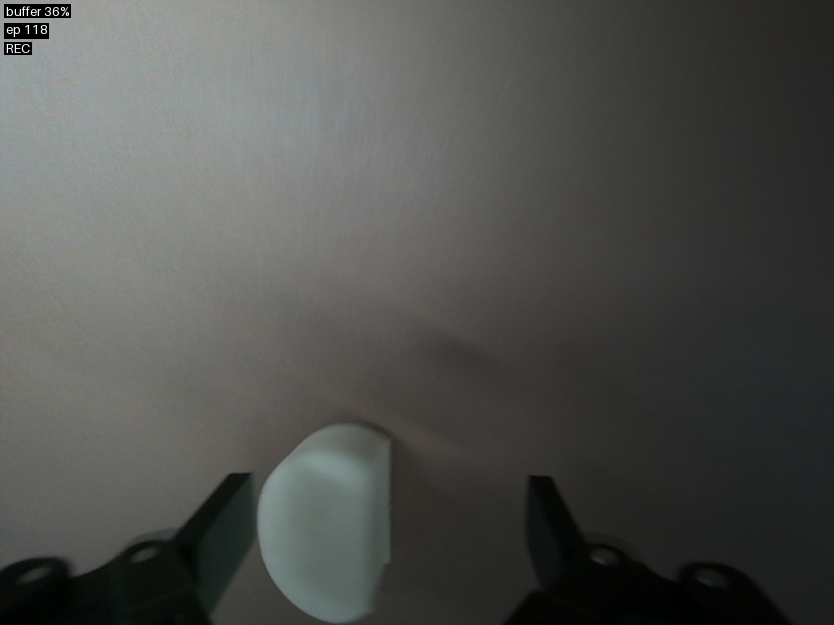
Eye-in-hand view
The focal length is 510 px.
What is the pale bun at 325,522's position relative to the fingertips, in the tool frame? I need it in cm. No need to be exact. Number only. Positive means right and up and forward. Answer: [-2, -1, +0]
